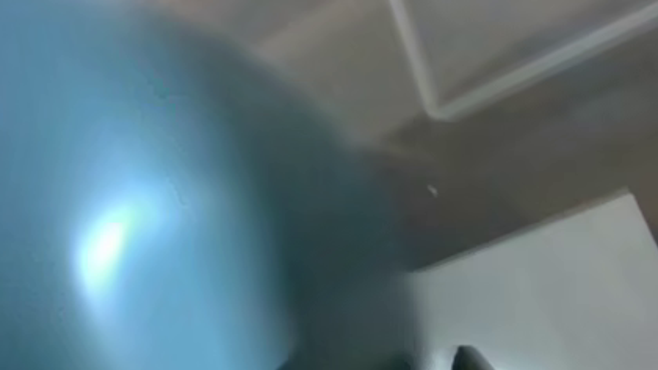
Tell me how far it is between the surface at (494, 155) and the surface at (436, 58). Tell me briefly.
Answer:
The distance is about 37 millimetres.
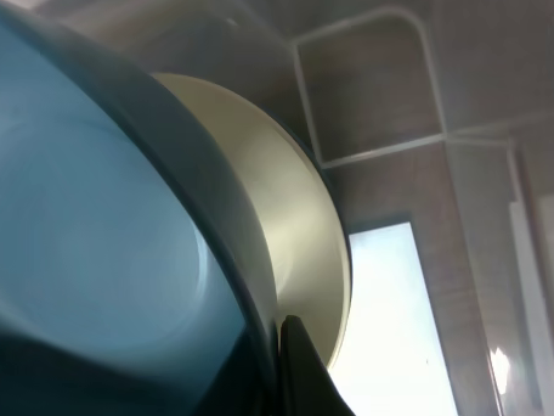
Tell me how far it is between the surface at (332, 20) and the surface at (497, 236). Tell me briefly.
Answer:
The distance is about 148 millimetres.
